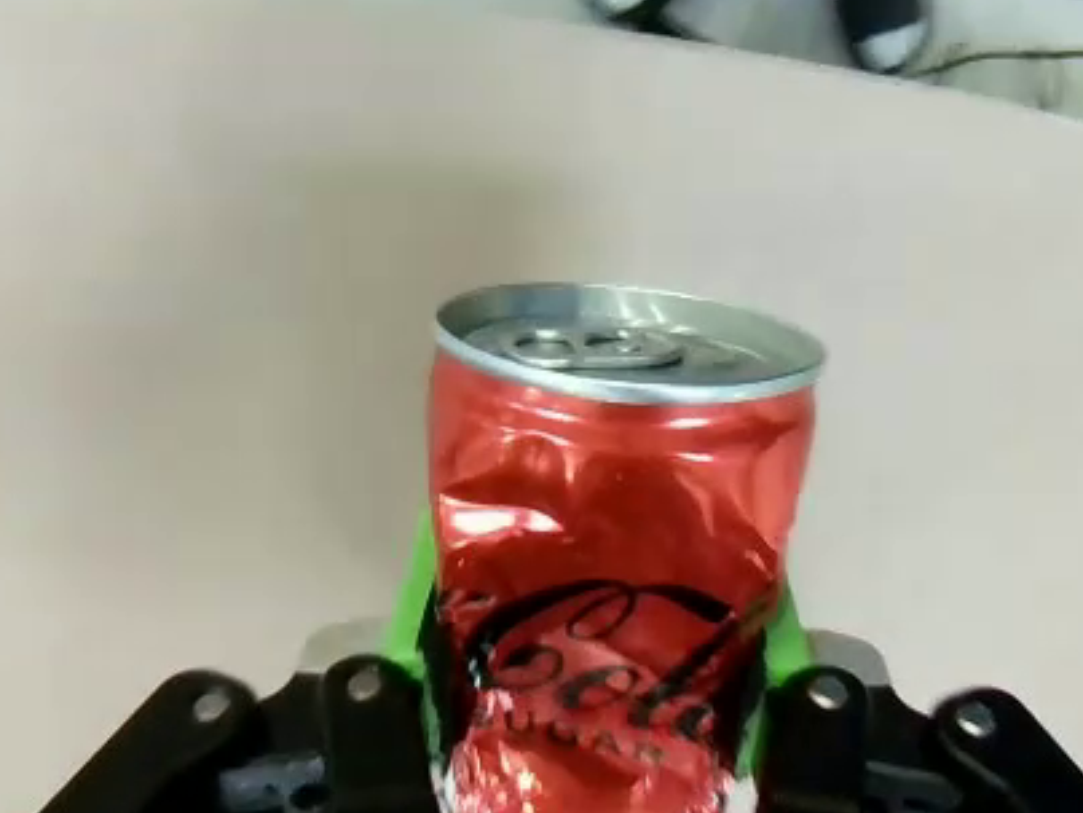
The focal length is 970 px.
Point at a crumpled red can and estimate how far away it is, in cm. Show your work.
Position in the image: (607, 605)
Edge pixels: (437, 583), (774, 607)
Span in the image = sqrt((774 - 437)**2 + (607 - 583)**2) = 338 px
True span ~ 4.4 cm
Distance = focal length * true span / span in the image = 970 * 4.4 / 338 = 12.6 cm
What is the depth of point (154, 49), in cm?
18.6
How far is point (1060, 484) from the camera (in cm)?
23.7
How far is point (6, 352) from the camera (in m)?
0.199
